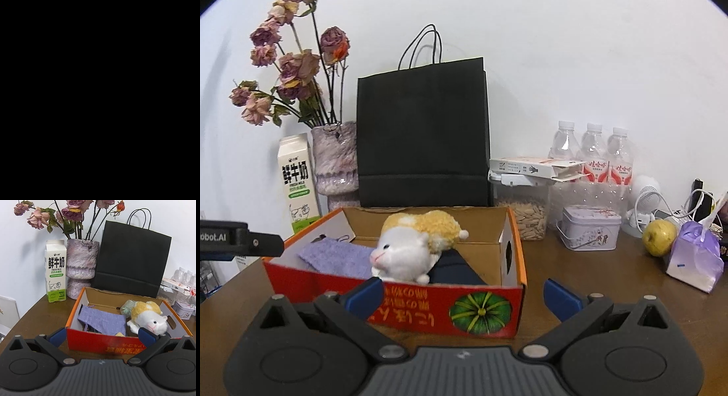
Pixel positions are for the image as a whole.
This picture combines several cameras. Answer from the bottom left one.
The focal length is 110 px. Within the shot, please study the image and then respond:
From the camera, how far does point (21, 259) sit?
512 mm

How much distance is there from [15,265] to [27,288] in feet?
0.562

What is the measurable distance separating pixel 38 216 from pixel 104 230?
228 mm

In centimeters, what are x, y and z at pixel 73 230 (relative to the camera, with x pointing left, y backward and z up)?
(8.9, -34.1, 24.0)

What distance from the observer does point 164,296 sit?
429 millimetres

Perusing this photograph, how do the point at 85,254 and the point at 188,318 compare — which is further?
the point at 188,318

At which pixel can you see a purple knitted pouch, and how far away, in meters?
(103, 320), 0.323 meters

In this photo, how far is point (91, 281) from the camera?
17.44 inches

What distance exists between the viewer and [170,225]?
36.6 centimetres

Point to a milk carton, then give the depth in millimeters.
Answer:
[55,271], 368 millimeters

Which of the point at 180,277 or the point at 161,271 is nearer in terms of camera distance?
the point at 161,271

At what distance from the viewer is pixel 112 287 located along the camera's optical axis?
1.381 ft

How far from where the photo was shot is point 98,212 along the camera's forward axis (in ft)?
0.913

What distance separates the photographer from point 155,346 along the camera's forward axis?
73mm

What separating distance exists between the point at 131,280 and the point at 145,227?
267 mm

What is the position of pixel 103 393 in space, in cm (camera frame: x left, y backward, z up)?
(-0.2, -3.5, -4.1)

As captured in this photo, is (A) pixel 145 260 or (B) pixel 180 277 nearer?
(A) pixel 145 260

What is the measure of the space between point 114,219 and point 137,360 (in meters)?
0.512

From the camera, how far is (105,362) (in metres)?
0.058
